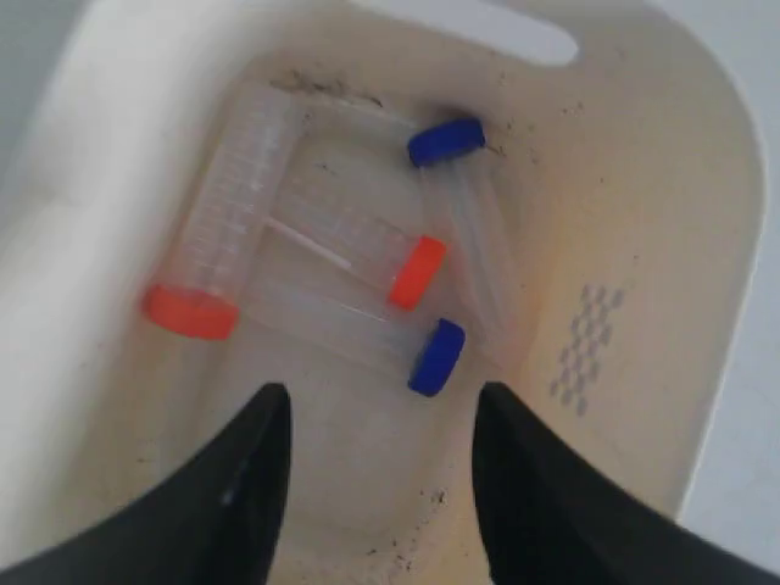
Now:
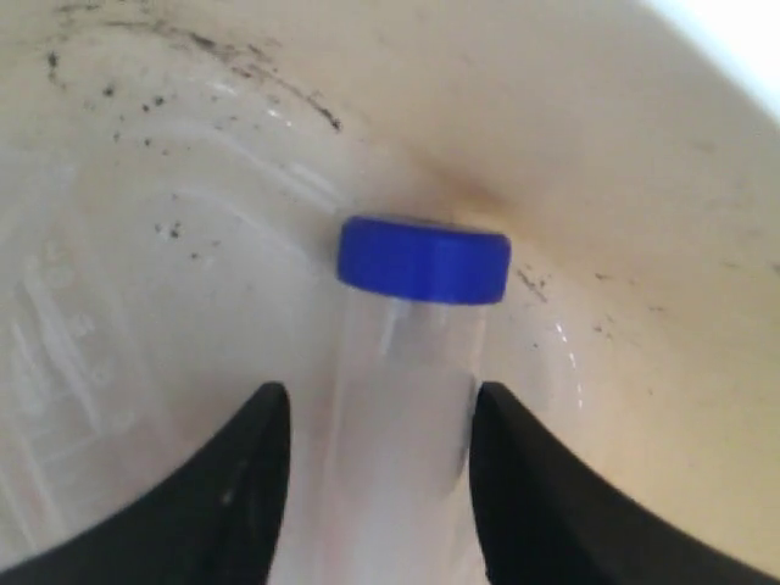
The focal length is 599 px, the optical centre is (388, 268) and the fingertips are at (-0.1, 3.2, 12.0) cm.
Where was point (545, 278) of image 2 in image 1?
[501, 144]
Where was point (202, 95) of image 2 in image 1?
[323, 109]
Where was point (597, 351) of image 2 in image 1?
[539, 173]
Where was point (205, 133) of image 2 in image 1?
[328, 124]
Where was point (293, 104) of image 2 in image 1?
[359, 101]
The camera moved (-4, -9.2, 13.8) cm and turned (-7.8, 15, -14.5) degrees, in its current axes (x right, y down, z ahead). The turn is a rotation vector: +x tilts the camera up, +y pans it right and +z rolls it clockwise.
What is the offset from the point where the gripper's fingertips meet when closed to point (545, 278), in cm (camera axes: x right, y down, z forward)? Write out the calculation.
In image 1: (501, 144)
Lens distortion: small
Without the rotation = (501, 144) rotated by (7.8, -15, 14.5) degrees = (384, 73)
Shift in y = 73 - 278 = -205 px
Pixels from centre = 73 - 268 = -195 px
Depth = (focal length * move down - pixels from centre * move ahead) / shift = (599 * (-9.2) - (-195) * 13.8) / (-205) = (-5510.8 - (-2691)) / (-205) = -2819.8 / (-205) = 13.8 cm
Right of the camera = (x - centre x) * depth / focal length = (545 - 388) * 13.8 / 599 = 3.6 cm
Down from the camera = (y - centre y) * depth / focal length = (278 - 268) * 13.8 / 599 = 0.2 cm
Offset = (right, down, depth) - fingertips = (3.6, 0.2, 13.8) - (-0.1, 3.2, 12.0) = (3.7, -3.0, 1.8) cm
Between the fingers? no
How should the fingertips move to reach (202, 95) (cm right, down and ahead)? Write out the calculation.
In image 1: (323, 109)
Lens distortion: small
Without the rotation = (323, 109) rotated by (7.8, -15, 14.5) degrees = (209, -28)
Shift in y = -28 - 95 = -123 px
Pixels from centre = -28 - 268 = -296 px
Depth = (focal length * move down - pixels from centre * move ahead) / shift = (599 * (-9.2) - (-296) * 13.8) / (-123) = (-5510.8 - (-4084.8)) / (-123) = -1426 / (-123) = 11.6 cm
Right of the camera = (x - centre x) * depth / focal length = (202 - 388) * 11.6 / 599 = -3.6 cm
Down from the camera = (y - centre y) * depth / focal length = (95 - 268) * 11.6 / 599 = -3.4 cm
Offset = (right, down, depth) - fingertips = (-3.6, -3.4, 11.6) - (-0.1, 3.2, 12.0) = (-3.5, -6.6, -0.4) cm
Between the fingers? no
